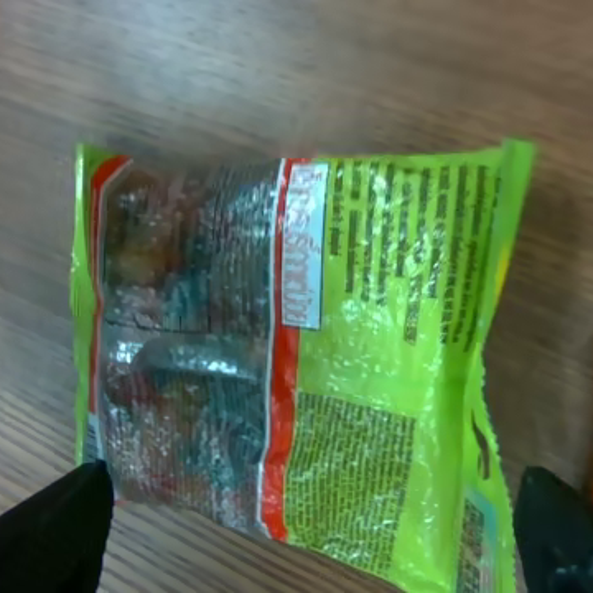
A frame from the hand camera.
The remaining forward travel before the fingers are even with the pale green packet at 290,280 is 7.4cm.
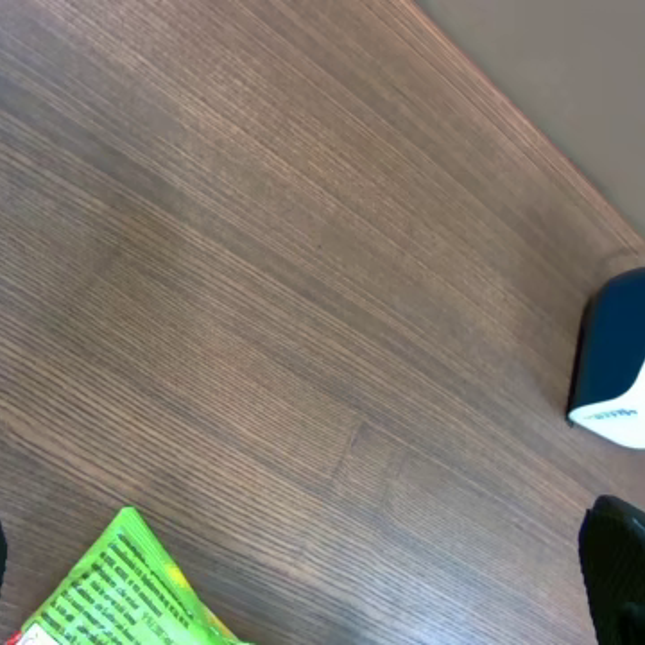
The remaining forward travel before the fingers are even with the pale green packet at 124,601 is 8.8cm.
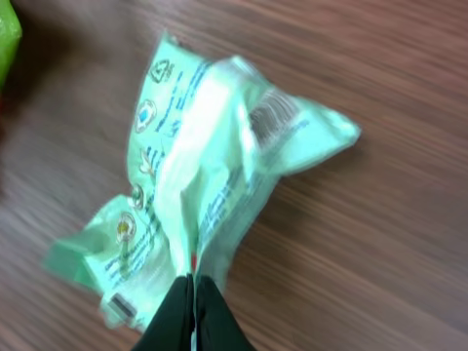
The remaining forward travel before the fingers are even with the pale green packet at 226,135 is 3.3cm.
